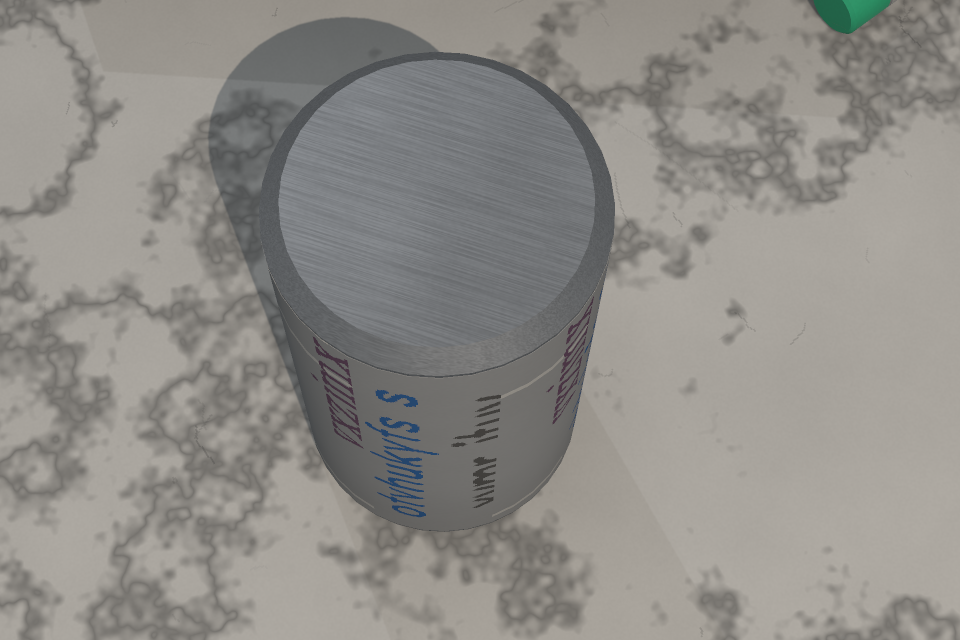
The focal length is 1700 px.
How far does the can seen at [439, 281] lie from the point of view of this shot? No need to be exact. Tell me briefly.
Close to 0.31 m.
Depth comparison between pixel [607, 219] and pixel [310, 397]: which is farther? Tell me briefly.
Looks like pixel [310, 397].
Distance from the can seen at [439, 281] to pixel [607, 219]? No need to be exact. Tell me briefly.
About 0.03 m.
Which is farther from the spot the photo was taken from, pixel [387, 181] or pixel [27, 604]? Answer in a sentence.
The farther one is pixel [27, 604].
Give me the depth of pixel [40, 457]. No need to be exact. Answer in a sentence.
It's about 0.42 m away.
